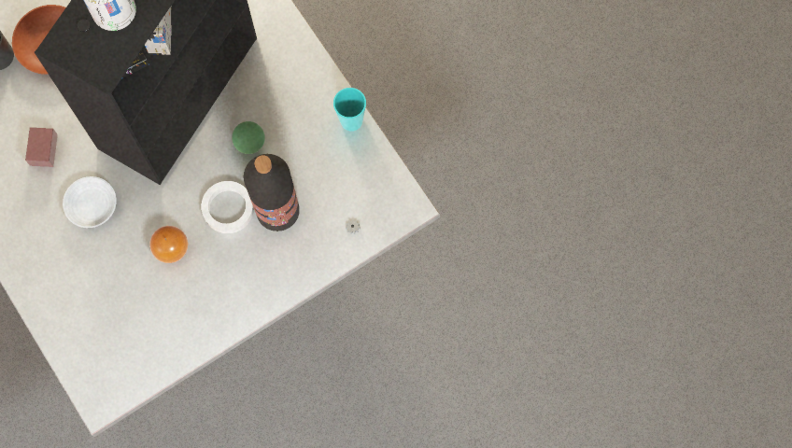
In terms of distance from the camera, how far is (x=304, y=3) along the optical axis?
3.731 m

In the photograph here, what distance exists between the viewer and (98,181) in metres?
2.936

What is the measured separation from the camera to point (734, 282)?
3.525 meters

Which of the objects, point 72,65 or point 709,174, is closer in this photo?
point 72,65

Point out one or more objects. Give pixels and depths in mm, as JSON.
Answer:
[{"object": "cup", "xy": [350, 107], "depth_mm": 2972}]

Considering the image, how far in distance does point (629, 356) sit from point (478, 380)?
0.366 metres

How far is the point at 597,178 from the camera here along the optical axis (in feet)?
11.806

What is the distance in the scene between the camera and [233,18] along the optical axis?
2855 millimetres

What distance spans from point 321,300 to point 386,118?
0.493 meters

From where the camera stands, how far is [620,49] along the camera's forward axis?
3689 mm

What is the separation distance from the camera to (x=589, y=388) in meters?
3.459

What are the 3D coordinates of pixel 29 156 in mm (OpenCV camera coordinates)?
(-740, -137, 2928)

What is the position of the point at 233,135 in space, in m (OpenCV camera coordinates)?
(-0.329, -0.178, 2.926)

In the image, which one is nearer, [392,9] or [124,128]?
[124,128]

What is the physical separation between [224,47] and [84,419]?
0.815 metres

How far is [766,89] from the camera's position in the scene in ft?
11.999

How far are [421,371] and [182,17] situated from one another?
3.867 ft

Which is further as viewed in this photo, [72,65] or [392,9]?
[392,9]
